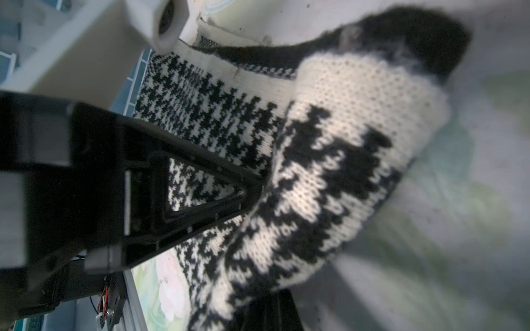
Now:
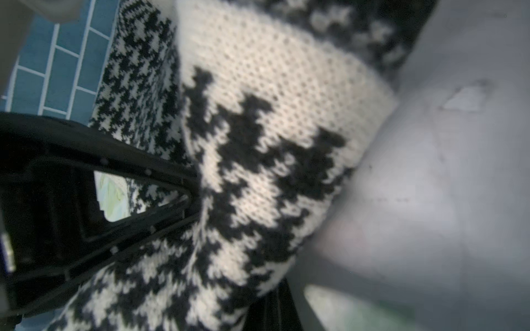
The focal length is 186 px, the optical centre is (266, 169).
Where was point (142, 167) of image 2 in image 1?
moved
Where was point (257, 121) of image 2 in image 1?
moved
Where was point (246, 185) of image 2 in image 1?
moved
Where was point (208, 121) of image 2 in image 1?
moved
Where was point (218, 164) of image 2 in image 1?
moved
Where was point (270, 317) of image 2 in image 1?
on the gripper
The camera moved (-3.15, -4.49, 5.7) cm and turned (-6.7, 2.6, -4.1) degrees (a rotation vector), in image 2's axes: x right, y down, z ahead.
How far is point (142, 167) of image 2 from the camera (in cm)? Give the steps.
Same point in image 1: it moved, so can't triangulate
Depth by eye ≈ 8.0 cm
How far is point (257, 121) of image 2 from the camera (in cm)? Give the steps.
Same point in image 1: it moved, so can't triangulate
Depth by eye ≈ 4.7 cm
